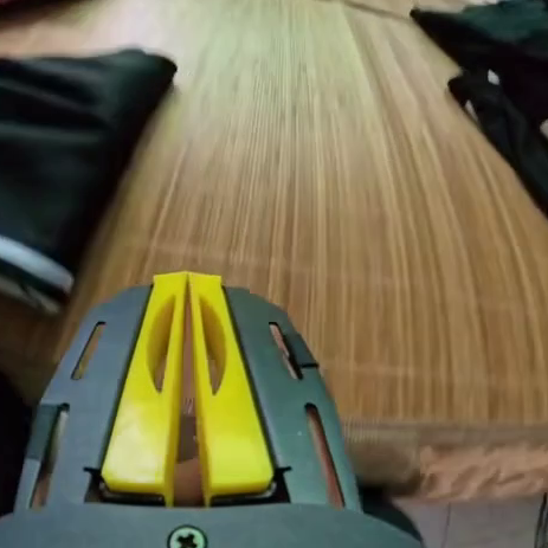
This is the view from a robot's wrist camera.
point column 416, row 201 depth (from camera): 0.357 meters
depth to point column 113, row 242: 0.272 meters
point column 96, row 6 behind point column 188, row 58 (depth): 0.088 meters
point-to-point distance point column 269, row 127–point column 430, row 345: 0.287 meters
